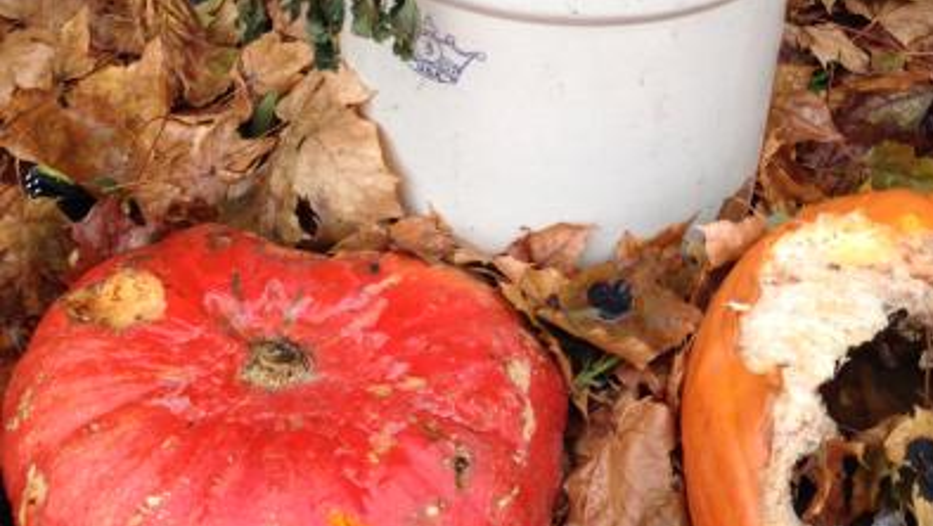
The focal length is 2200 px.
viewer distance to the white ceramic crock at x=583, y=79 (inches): 50
